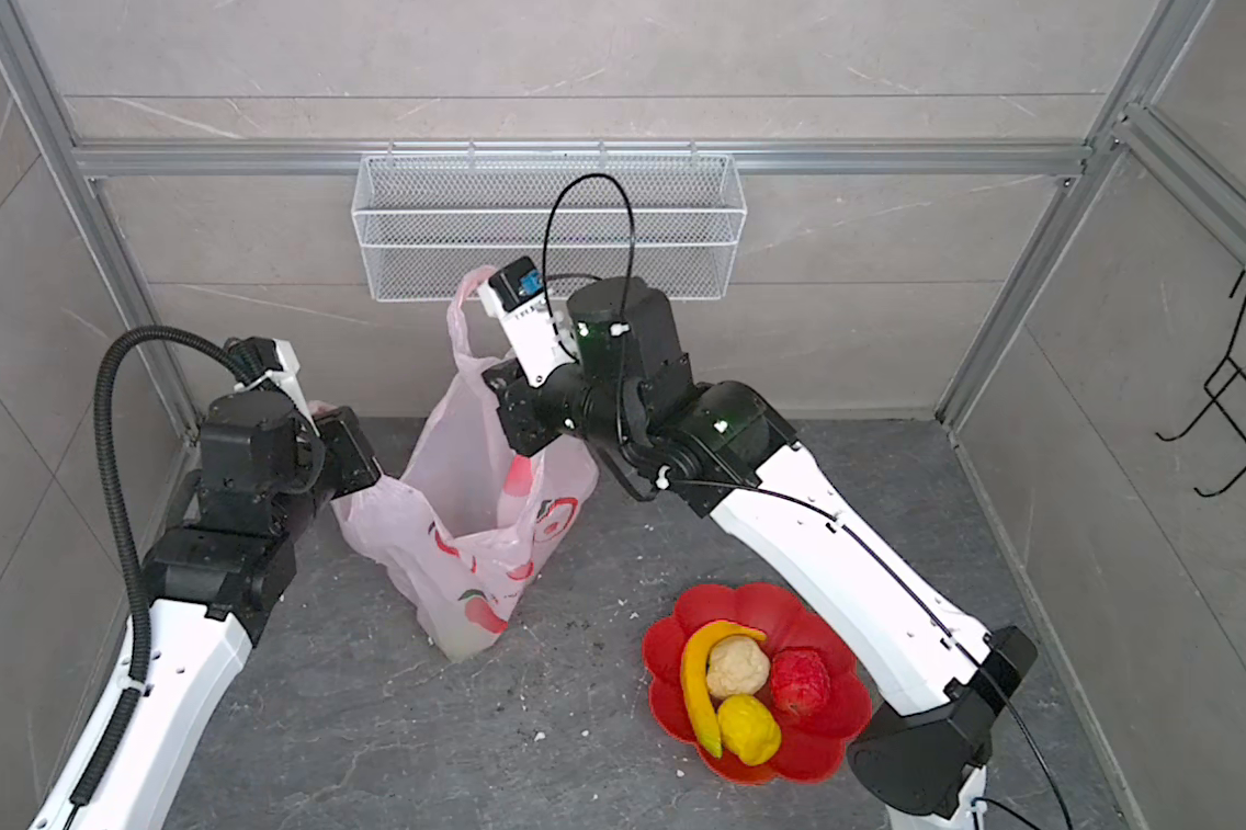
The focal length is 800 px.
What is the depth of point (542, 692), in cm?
94.8
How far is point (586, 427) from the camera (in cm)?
60.0
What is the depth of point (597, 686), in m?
0.950
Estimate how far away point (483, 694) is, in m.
0.944
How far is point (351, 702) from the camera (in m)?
0.941
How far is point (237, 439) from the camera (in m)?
0.521
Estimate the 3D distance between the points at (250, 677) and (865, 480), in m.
0.880
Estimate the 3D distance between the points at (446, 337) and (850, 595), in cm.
40.7
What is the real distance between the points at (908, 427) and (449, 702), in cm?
82.9
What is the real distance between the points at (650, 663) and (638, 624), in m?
0.092
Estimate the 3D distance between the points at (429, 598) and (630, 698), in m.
0.276
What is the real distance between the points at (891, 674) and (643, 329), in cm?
26.8
